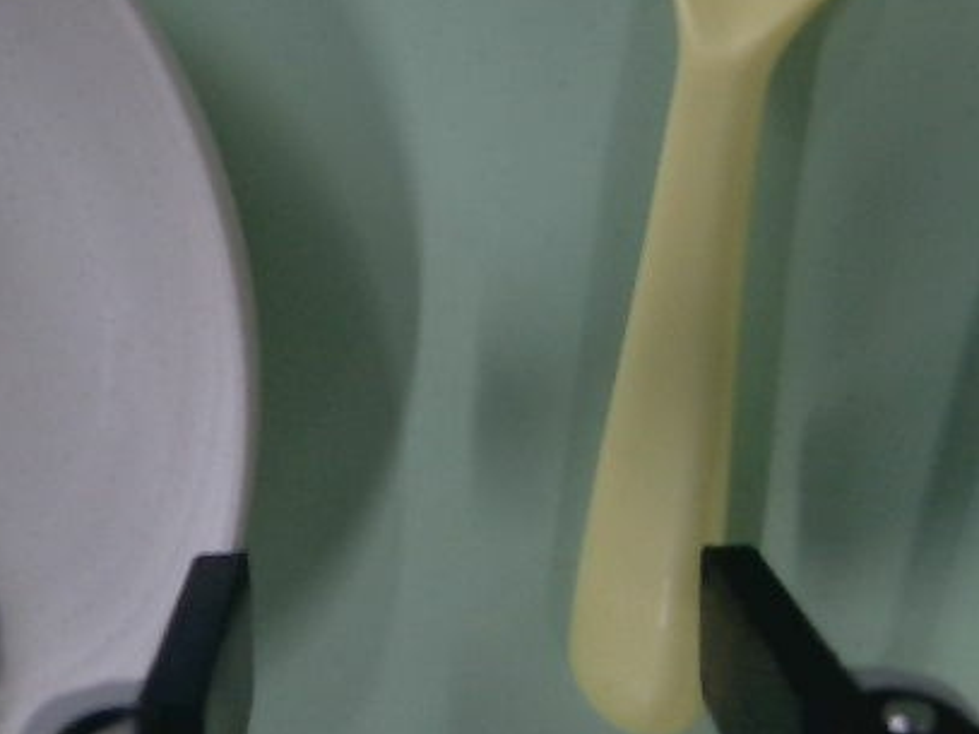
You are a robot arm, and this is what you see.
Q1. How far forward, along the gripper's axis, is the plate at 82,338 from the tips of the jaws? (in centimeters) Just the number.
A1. 4.0

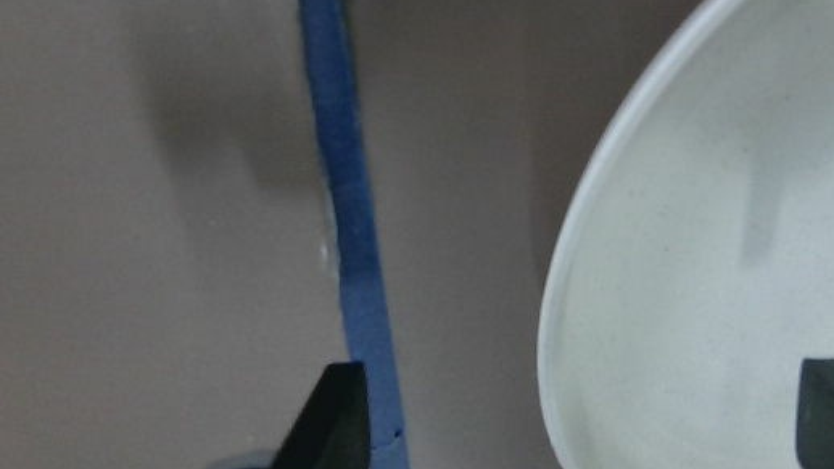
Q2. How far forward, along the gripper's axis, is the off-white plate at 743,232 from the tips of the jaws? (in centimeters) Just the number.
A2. 2.3

